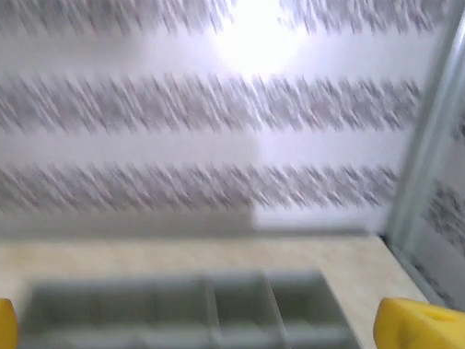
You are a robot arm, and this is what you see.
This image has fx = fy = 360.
sideways offset the tray near (213,308) vs gripper
Roughly is fine.
right by 18 mm
How far away from the viewer does the tray near (213,308) sit? Roughly is fine.
approx. 342 mm
